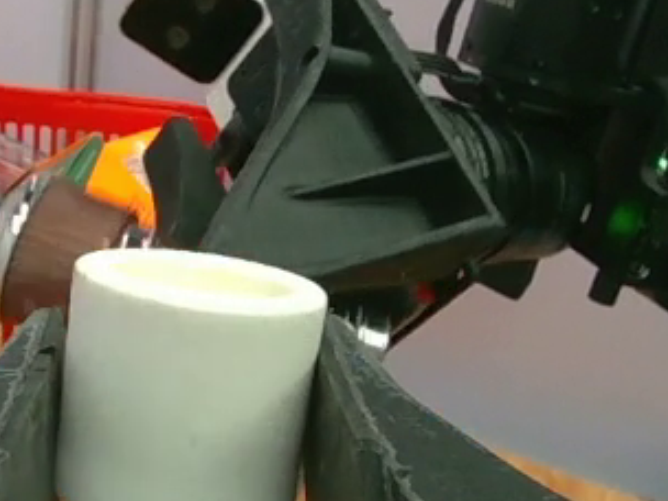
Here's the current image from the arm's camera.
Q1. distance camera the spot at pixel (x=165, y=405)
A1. About 4.5 inches.

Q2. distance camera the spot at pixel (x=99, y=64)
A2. About 39.5 inches.

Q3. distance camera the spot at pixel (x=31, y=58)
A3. About 37.3 inches.

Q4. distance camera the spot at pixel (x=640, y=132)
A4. About 13.3 inches.

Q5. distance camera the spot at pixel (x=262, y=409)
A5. About 4.7 inches.

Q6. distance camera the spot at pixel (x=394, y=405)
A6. About 4.3 inches.

